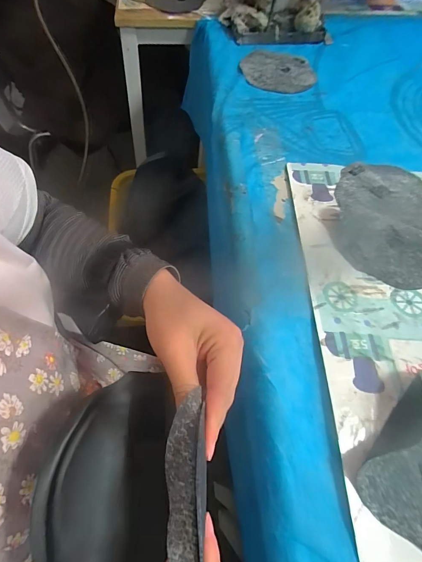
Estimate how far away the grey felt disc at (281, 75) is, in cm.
65.6
